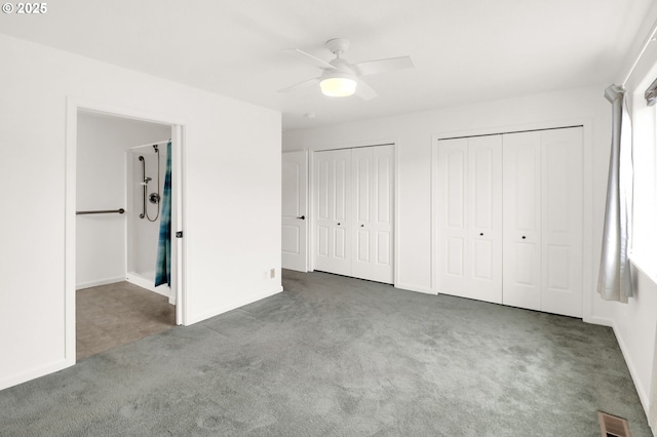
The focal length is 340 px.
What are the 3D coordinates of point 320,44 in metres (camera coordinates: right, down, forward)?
(-0.05, -1.23, 2.44)

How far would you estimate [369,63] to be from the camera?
214 cm

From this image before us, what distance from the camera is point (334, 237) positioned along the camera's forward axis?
546 cm

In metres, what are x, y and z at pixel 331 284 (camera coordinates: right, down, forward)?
(0.04, 0.94, 4.91)

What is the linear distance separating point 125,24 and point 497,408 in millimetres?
3306

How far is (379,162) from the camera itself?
4855 millimetres

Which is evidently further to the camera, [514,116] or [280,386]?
[514,116]

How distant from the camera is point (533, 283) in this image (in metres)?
3.79

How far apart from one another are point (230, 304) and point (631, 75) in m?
4.13

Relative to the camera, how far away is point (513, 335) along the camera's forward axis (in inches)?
123

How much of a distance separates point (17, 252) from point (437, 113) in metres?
4.26

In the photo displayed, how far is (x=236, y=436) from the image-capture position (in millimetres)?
1844

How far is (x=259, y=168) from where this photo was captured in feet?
13.6

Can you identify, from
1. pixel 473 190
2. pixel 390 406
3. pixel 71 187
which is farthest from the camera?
pixel 473 190

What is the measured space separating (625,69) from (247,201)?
370 cm

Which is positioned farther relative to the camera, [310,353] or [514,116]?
[514,116]

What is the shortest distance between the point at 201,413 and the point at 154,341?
1271mm

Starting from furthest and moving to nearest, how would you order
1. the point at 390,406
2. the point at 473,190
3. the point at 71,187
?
the point at 473,190 > the point at 71,187 > the point at 390,406

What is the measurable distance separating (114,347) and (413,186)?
3.68m

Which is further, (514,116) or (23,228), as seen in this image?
(514,116)

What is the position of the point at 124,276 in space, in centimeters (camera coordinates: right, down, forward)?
(-304, 87, 514)

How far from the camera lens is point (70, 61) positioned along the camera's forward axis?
2559 mm

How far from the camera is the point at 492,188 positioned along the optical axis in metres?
3.99
